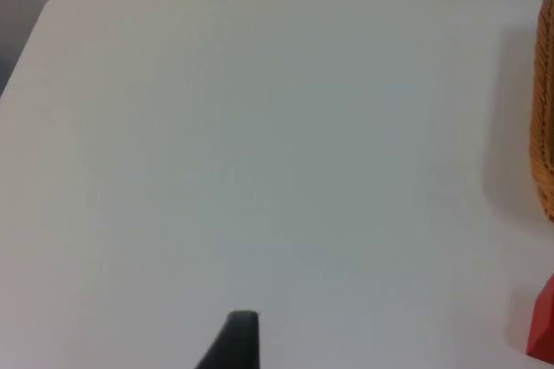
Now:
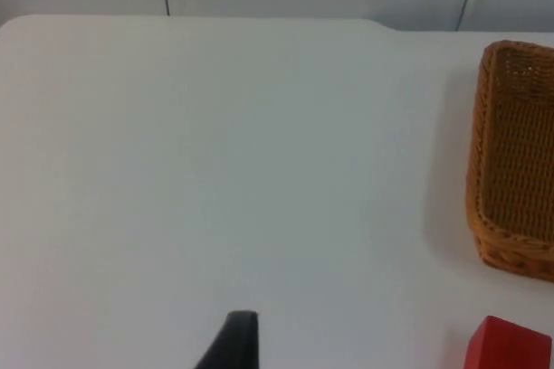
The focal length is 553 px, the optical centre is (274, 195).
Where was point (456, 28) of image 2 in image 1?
out of view
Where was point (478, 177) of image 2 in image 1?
[542, 127]
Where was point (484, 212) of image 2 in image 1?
[551, 161]
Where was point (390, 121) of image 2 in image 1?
[443, 80]
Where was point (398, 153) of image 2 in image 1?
[453, 111]
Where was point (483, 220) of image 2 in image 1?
[550, 169]
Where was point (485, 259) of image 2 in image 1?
[551, 215]
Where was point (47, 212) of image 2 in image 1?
[96, 175]
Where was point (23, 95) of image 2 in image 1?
[70, 66]
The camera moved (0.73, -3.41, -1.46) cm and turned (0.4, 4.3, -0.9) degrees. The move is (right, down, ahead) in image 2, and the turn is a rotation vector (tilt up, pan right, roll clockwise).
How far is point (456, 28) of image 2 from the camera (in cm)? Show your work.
Same point in image 1: out of view, so can't triangulate
Depth by eye: about 77.6 cm
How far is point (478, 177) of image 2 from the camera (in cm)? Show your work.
Same point in image 1: (542, 127)
Lens distortion: small
With the camera's turn undone = (542, 127) rotated by (-0.4, -4.3, 0.9) degrees = (493, 137)
Parallax in y = 137 - 177 = -40 px
Pixels from centre = 137 - 195 = -58 px
Depth = (focal length * move down - pixels from centre * move ahead) / parallax = (553 * (-3.41) - (-58) * (-1.46)) / (-40) = (-1885.73 - 84.68) / (-40) = -1970.41 / (-40) = 49.3 cm
